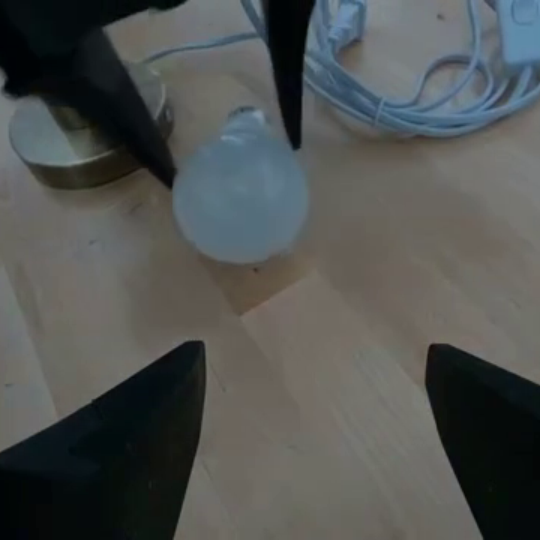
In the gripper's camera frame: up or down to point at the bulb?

Up

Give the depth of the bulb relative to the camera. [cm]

20.8 centimetres

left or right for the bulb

Left

